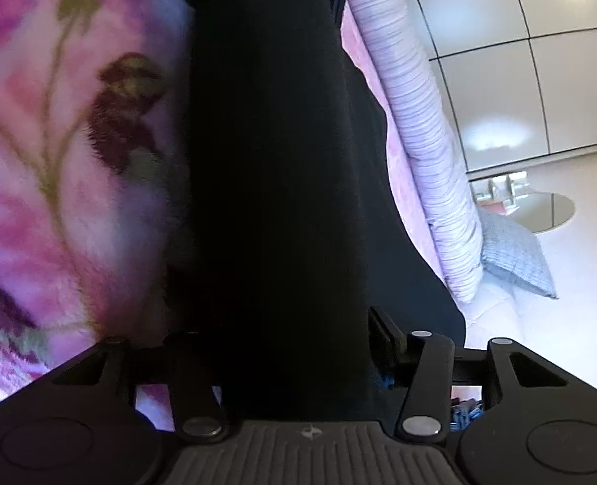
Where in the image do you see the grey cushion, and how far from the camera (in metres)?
(514, 256), 1.157 metres

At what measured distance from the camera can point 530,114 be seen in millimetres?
1941

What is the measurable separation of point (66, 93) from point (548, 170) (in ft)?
8.478

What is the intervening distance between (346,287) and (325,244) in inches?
0.47

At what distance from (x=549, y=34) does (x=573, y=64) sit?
25.5cm

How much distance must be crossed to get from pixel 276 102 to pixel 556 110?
2566 millimetres

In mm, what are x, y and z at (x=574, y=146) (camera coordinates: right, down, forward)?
(1881, -641, 1960)

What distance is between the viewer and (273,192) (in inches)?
3.66

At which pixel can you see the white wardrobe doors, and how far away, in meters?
(514, 33), 1.685 meters

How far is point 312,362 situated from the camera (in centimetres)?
9.0

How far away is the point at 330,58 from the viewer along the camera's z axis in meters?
0.097

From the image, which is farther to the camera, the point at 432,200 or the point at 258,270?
the point at 432,200

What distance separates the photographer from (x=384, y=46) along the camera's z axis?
727 millimetres

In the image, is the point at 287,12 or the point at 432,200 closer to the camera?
the point at 287,12

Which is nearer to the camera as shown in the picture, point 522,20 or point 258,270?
point 258,270

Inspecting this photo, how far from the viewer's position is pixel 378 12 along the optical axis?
0.682m

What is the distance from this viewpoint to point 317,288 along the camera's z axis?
91 mm

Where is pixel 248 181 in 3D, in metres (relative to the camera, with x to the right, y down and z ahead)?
(-0.013, -0.015, 0.093)

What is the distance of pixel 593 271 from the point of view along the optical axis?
1278 millimetres
